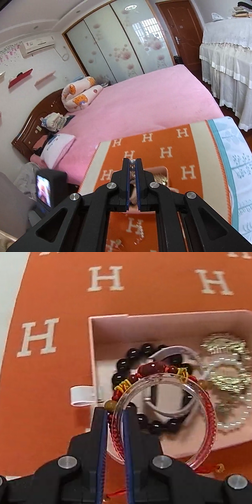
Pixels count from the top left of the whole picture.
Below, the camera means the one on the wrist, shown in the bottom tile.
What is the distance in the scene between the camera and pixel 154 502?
2.74 inches

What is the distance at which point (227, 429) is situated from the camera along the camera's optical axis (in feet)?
0.811

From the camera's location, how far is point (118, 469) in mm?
235

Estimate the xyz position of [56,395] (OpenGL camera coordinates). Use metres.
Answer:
(-0.076, -0.020, -0.264)

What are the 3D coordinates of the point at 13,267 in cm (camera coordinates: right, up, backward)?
(-18.5, 17.7, -34.3)

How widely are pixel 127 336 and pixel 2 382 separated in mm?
157

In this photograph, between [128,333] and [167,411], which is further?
[128,333]

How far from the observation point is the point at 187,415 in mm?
245

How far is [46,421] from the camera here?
252 millimetres

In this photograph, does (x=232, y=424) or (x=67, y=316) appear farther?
(x=67, y=316)

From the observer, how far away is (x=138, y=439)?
9.5 centimetres

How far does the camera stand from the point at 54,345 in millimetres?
288

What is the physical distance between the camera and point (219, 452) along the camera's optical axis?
0.244 metres

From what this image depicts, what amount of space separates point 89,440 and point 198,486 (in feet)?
0.144

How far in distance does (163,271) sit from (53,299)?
0.557 ft

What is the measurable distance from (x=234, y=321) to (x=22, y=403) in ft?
0.864

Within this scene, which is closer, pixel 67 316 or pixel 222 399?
pixel 222 399
